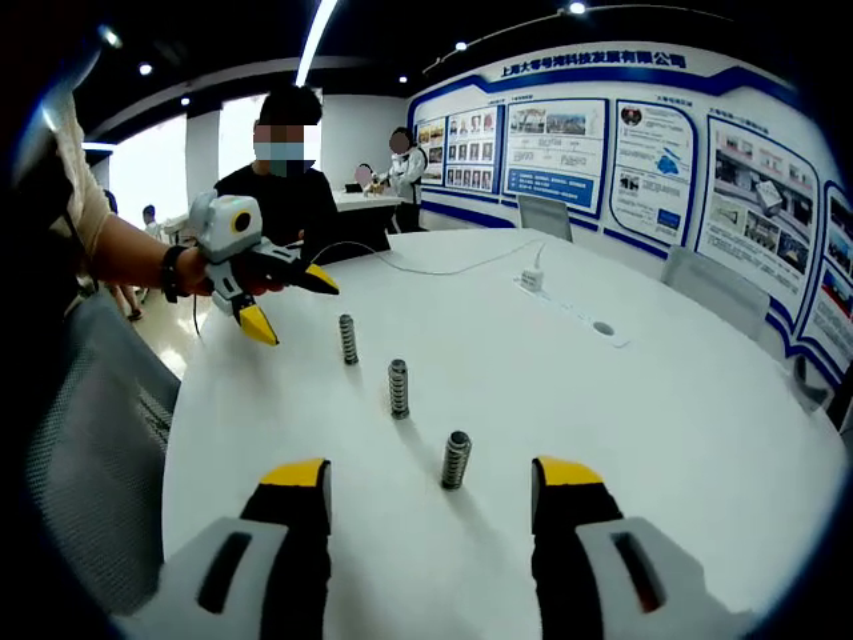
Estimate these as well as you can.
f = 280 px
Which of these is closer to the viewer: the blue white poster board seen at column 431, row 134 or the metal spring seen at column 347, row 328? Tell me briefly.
the metal spring
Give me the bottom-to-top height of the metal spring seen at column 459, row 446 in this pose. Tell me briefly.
It's 5.7 cm tall.
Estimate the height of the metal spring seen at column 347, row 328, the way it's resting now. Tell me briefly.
Its top is 5.2 cm up.
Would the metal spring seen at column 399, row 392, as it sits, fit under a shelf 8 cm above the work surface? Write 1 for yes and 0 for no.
1
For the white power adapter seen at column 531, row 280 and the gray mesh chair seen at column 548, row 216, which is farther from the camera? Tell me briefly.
The gray mesh chair, it's more distant.
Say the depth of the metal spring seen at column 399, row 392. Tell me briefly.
About 23.3 cm.
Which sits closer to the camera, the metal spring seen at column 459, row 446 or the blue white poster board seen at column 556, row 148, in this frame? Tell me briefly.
Going with the metal spring.
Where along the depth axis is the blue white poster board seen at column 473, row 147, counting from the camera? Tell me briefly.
About 283.1 cm.
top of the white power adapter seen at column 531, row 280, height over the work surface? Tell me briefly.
It reaches 4.0 cm.
